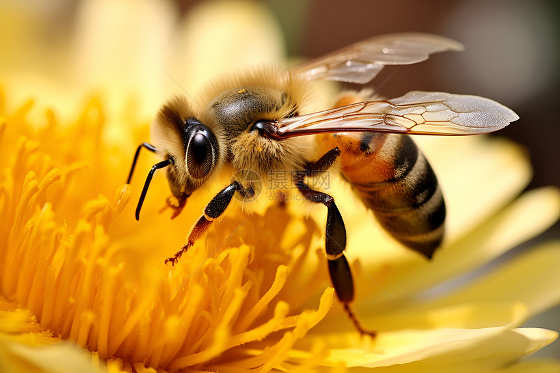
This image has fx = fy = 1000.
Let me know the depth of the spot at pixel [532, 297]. 4.0 cm.
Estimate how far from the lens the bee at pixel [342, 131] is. 3.3 cm.
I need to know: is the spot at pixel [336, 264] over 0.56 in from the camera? Yes.
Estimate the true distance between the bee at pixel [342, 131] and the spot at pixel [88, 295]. 1.0 cm.
